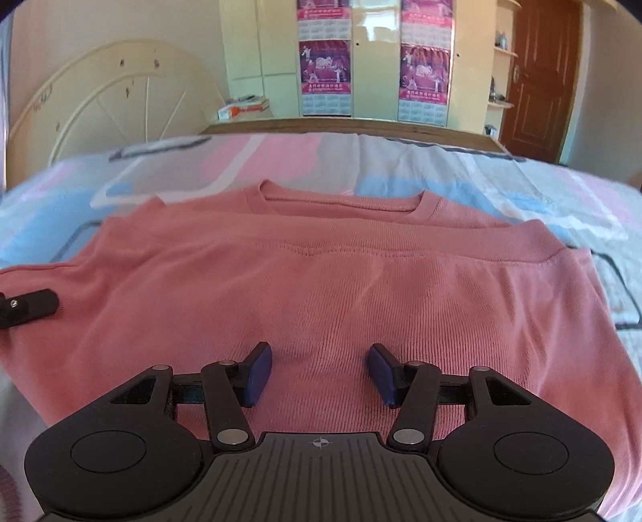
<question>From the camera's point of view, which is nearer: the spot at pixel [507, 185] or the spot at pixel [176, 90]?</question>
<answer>The spot at pixel [507, 185].</answer>
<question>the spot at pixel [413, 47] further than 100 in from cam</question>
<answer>No.</answer>
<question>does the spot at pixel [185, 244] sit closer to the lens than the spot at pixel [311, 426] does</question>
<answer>No.</answer>
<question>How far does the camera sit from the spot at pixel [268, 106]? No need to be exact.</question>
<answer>83 in.</answer>
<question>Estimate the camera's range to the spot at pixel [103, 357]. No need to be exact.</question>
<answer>5 in.</answer>
